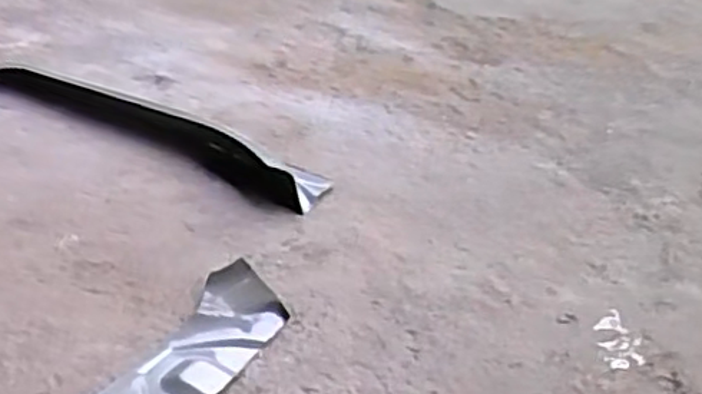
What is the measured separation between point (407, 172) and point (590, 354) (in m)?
0.535

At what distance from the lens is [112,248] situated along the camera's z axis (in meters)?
1.213

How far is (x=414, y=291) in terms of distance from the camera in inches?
46.51

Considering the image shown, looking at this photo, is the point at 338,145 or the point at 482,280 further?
the point at 338,145

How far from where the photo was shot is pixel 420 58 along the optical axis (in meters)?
2.093

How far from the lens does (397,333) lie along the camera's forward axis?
1.093 m

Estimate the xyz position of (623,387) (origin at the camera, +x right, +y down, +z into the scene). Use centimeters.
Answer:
(34.1, 23.8, 103.8)

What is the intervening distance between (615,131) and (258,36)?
886mm

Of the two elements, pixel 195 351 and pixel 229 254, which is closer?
pixel 195 351

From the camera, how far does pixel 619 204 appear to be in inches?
58.53

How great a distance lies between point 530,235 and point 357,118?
1.729ft

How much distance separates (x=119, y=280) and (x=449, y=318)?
1.503ft

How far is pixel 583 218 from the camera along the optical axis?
4.688ft

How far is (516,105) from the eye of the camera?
1868mm

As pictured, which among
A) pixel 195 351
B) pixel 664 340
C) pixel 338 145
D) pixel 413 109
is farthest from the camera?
pixel 413 109

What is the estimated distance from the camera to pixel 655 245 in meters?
1.359

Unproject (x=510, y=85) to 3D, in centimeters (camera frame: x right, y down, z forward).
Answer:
(37.6, -26.3, 197.0)

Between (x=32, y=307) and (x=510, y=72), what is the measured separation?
52.58 inches

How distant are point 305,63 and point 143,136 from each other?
0.596 metres

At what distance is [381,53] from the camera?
6.892ft

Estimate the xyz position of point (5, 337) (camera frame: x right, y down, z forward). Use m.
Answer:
(-0.421, 0.171, 1.005)

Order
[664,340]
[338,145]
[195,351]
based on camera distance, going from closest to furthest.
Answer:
[195,351]
[664,340]
[338,145]
